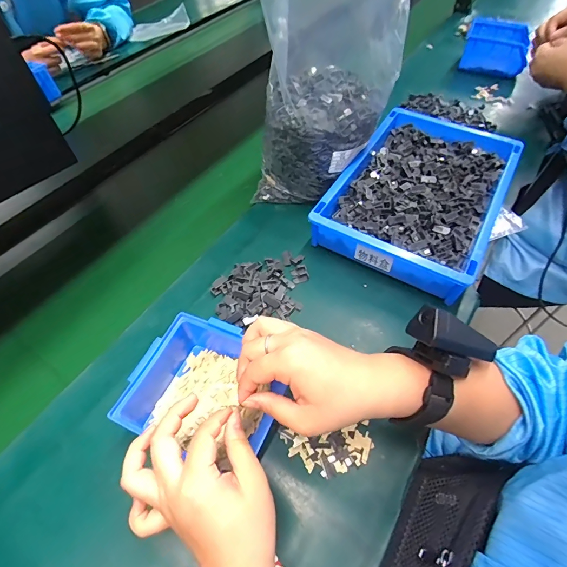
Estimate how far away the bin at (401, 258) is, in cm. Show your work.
Opposite edges: (315, 205), (477, 278)
Physical size ≈ 26.8 cm
Size in the image = sqrt((477 - 315)^2 + (278 - 205)^2) = 178 px
Focal length ≈ 340 px
Depth = focal length * physical size / size in the image = 340 * 26.8 / 178 = 51.2 cm
